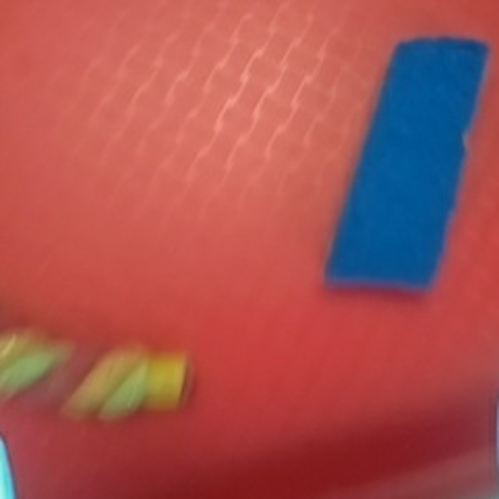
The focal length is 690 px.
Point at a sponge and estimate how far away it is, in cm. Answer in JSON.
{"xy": [411, 162], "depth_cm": 18.0}
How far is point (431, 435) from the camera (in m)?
0.186
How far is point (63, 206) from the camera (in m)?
0.196
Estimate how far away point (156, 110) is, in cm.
19.8
